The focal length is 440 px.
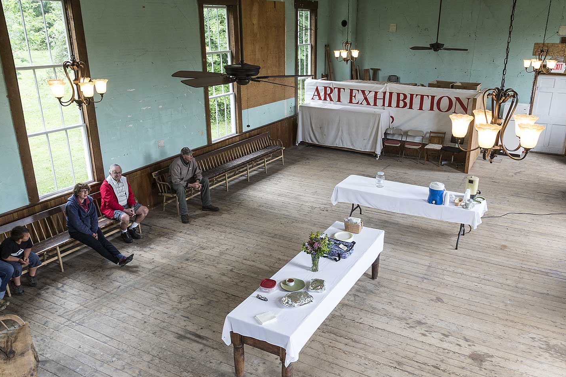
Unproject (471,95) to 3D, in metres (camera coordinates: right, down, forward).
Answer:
(4.39, -2.16, 10.05)

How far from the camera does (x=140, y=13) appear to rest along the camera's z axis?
287 inches

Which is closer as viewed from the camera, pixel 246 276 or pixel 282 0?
pixel 246 276

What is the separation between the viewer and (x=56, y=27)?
6243 millimetres

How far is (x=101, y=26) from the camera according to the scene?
672 centimetres

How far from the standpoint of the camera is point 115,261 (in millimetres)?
6287

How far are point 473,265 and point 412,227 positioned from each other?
4.48ft

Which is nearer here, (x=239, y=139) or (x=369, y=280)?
(x=369, y=280)

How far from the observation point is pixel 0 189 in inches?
232

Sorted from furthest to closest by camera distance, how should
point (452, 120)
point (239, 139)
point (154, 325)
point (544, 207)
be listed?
point (239, 139)
point (544, 207)
point (154, 325)
point (452, 120)

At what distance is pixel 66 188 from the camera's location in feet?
22.2

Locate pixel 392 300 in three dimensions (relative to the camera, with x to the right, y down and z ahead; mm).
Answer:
(1345, 1363, 5377)

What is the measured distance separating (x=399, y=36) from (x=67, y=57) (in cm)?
978

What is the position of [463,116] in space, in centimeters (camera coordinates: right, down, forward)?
(165, -66, 396)

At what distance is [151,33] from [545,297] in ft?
23.3

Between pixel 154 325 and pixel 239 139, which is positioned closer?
pixel 154 325

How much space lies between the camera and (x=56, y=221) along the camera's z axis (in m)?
6.56

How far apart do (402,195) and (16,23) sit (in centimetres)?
578

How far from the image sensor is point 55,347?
472 centimetres

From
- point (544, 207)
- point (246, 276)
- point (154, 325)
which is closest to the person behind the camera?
point (154, 325)

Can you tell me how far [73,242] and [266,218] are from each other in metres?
2.98

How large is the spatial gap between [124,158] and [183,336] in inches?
147

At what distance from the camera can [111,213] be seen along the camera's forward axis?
22.4ft
